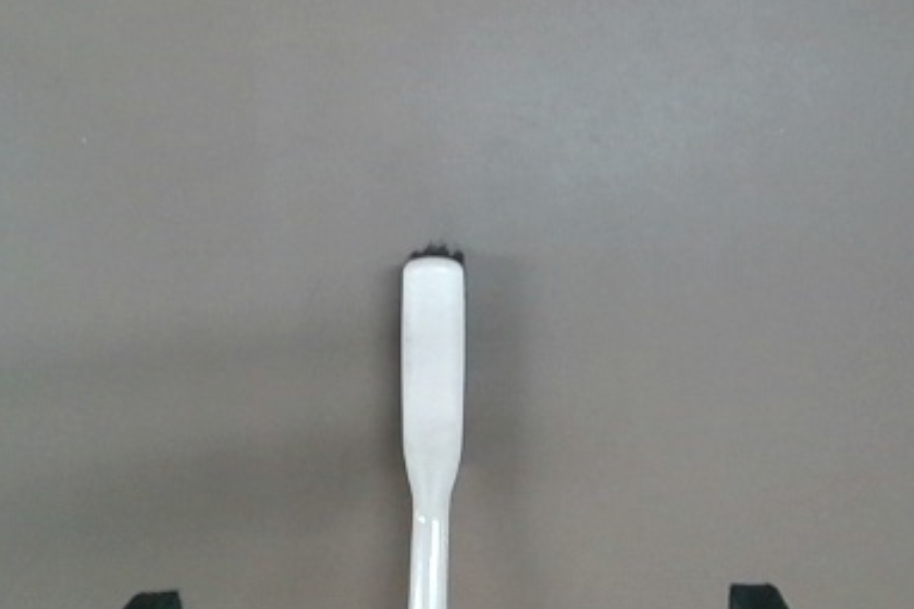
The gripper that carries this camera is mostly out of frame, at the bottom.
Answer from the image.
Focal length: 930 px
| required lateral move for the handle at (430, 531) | left |
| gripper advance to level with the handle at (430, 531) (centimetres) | 41 |
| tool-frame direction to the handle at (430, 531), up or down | down |
